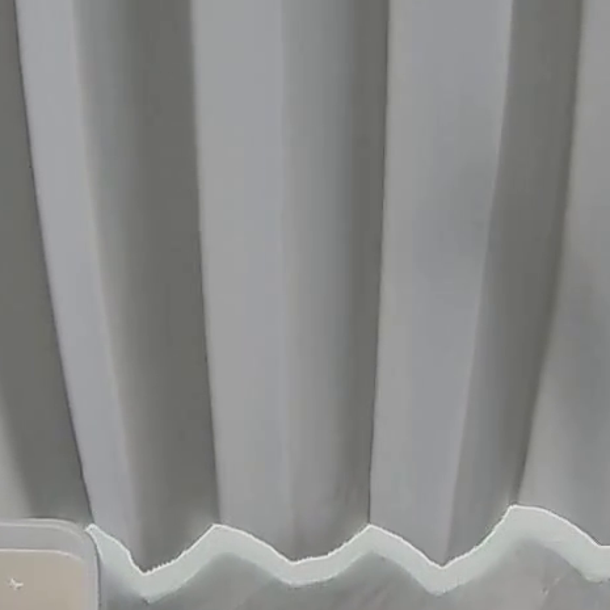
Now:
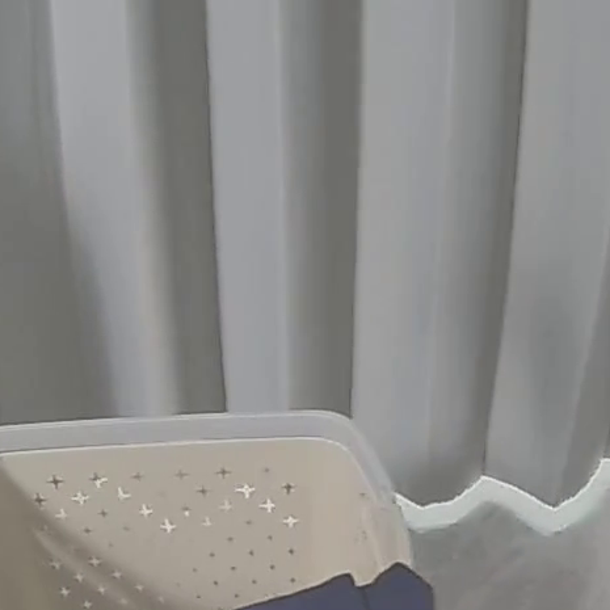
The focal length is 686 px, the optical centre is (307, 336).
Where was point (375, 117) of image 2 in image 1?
[206, 130]
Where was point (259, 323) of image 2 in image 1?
[89, 369]
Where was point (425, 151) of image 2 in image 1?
[260, 169]
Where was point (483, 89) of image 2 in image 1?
[327, 92]
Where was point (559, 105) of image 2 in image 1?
[426, 107]
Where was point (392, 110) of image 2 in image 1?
[223, 121]
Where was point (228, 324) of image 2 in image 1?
[64, 368]
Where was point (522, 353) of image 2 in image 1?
[402, 399]
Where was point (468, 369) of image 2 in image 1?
[335, 419]
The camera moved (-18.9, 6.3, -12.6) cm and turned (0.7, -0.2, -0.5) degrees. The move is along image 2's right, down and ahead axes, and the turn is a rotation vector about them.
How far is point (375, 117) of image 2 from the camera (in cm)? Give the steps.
Same point in image 1: (206, 130)
Lens distortion: too large to triangulate
Depth by eye ~ 83.7 cm
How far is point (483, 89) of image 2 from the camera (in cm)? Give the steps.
Same point in image 1: (327, 92)
Lens distortion: too large to triangulate
Depth by eye ~ 79.1 cm
